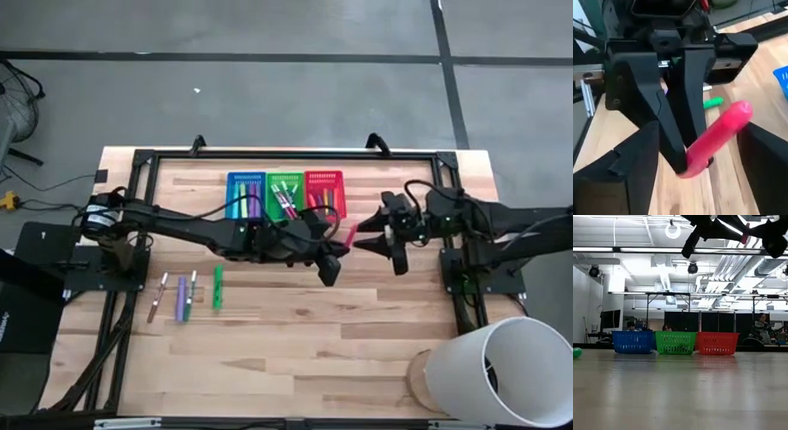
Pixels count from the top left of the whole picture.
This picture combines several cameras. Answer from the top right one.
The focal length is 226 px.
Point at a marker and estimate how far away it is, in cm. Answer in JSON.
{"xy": [720, 137], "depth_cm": 9.9}
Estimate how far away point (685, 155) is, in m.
0.131
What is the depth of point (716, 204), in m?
0.348
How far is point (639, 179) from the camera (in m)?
0.071
